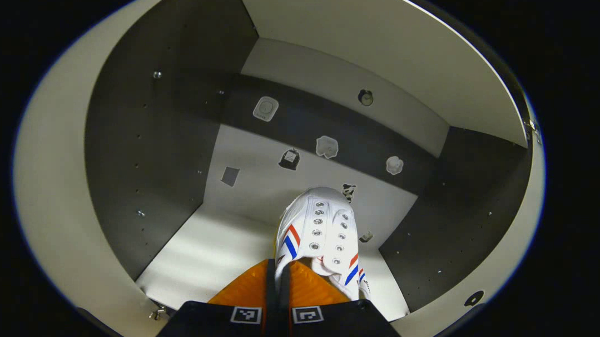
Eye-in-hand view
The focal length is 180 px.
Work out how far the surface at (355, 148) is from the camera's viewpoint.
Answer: 348 millimeters
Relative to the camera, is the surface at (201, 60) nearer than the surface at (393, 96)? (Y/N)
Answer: Y
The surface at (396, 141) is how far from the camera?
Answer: 344 millimeters
